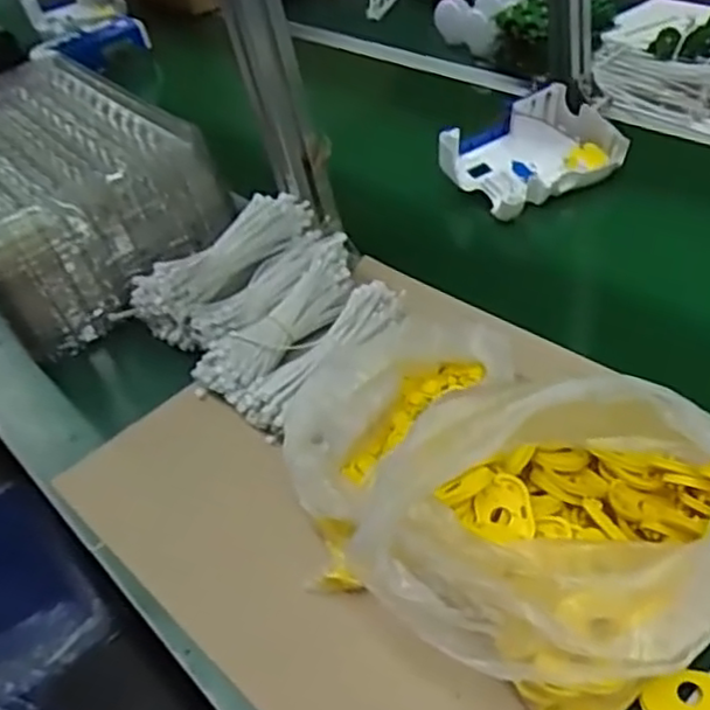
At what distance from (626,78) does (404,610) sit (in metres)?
0.833

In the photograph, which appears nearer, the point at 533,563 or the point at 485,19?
the point at 533,563

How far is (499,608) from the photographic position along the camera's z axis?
1.350ft

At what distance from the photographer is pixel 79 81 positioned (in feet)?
3.548

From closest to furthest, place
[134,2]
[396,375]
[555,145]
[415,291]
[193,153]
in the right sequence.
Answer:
[396,375] → [415,291] → [193,153] → [555,145] → [134,2]

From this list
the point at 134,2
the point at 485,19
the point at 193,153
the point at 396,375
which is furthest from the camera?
the point at 134,2

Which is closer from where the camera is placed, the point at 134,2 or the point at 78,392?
the point at 78,392

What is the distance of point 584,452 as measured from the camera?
0.531m

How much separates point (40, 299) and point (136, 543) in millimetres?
259

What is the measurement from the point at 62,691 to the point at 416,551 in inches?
31.59

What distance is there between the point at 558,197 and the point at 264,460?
0.442 meters

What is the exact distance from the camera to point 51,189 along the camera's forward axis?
893mm

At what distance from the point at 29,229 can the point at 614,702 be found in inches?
25.83

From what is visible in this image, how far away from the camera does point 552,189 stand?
2.786ft

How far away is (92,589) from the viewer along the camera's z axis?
3.619ft

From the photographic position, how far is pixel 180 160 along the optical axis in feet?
2.704

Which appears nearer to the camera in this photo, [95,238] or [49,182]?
[95,238]

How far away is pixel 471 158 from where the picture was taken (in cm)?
92.0

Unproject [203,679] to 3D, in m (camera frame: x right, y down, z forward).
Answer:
(-0.097, 0.213, 0.513)

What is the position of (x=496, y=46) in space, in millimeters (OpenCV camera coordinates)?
(225, -480, 1199)

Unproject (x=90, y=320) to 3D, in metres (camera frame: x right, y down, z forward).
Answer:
(-0.269, -0.034, 0.836)

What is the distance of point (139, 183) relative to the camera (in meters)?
0.798

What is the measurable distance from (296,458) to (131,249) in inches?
14.40
